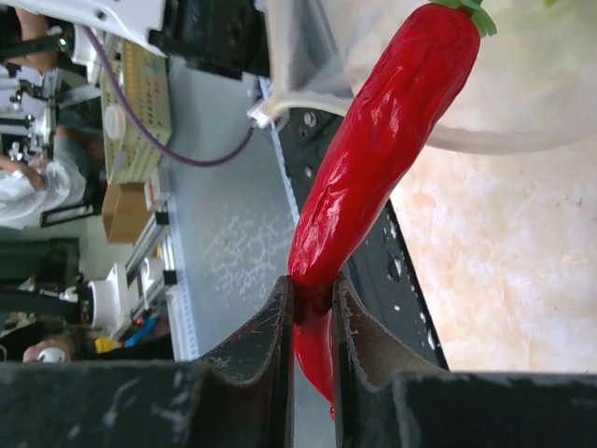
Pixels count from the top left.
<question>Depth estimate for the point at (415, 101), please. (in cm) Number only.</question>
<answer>10.8</answer>
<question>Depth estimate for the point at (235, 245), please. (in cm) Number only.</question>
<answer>56.7</answer>
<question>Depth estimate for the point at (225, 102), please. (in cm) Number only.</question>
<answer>60.6</answer>
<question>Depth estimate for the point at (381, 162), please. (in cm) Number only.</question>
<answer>11.4</answer>
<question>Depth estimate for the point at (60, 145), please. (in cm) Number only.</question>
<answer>270.3</answer>
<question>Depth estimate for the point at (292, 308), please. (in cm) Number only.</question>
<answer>10.7</answer>
